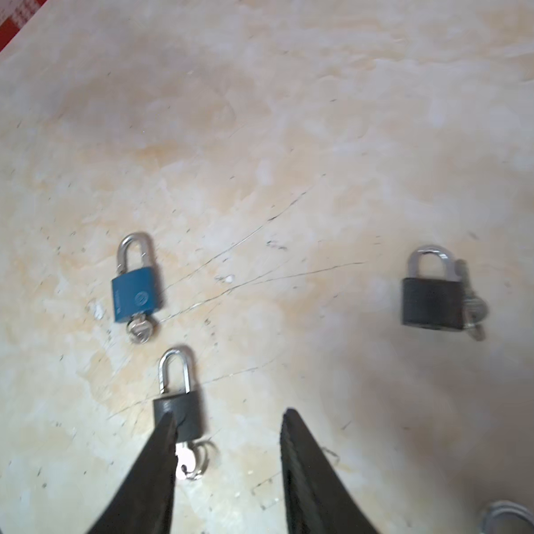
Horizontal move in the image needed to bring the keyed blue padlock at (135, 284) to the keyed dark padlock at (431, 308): right.
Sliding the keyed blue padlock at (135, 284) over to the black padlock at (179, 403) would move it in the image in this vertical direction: down.
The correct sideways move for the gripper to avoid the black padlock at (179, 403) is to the right.
